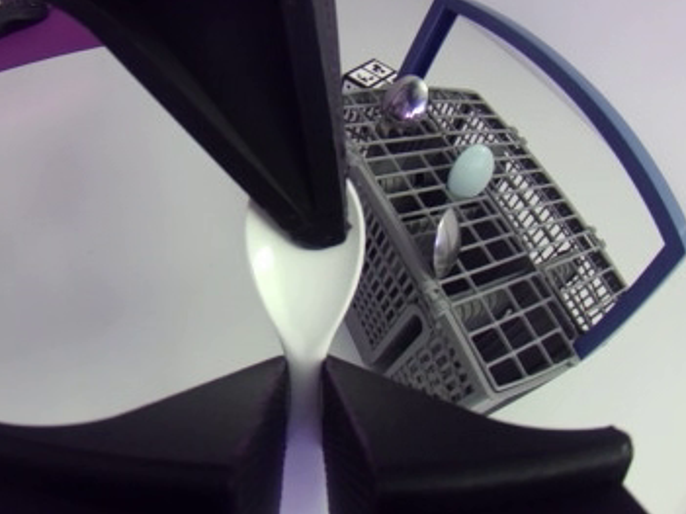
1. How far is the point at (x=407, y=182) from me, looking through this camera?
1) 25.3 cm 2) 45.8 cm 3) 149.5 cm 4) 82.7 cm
1) 25.3 cm
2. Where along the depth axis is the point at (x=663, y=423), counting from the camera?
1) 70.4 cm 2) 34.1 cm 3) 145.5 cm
2) 34.1 cm
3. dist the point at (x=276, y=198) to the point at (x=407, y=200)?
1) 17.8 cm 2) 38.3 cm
1) 17.8 cm
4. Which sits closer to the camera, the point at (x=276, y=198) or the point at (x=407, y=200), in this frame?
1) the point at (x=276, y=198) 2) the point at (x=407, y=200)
1) the point at (x=276, y=198)
